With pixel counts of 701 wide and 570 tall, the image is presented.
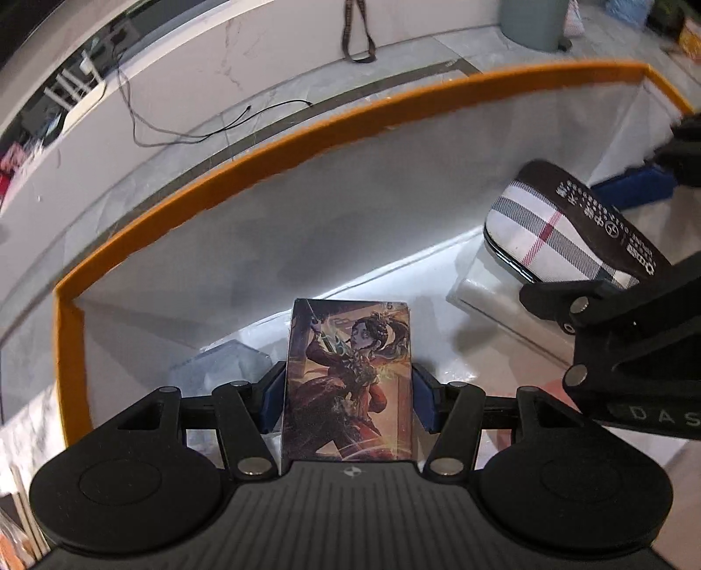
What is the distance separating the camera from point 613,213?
11.5 cm

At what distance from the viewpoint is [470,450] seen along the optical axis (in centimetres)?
6.3

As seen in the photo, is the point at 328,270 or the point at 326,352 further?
the point at 328,270

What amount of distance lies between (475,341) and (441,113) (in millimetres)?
118

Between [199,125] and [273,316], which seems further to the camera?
[199,125]

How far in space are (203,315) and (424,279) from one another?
0.398ft

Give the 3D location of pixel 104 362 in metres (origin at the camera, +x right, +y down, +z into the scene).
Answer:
(-0.096, 0.027, 0.098)

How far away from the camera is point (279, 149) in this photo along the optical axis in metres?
0.088

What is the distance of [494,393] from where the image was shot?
0.156 meters

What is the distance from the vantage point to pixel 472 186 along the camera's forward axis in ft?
0.457

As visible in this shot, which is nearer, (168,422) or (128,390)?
(168,422)

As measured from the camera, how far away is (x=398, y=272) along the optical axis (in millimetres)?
185

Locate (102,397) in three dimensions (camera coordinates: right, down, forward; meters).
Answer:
(-0.092, 0.039, 0.089)

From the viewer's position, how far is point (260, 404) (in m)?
0.096

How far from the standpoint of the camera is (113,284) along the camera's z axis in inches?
4.01

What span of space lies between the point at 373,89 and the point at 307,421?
3.059 ft

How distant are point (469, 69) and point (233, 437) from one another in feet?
3.546

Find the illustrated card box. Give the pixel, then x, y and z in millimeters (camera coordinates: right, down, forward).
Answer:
[347, 376], at (-1, 33, 124)
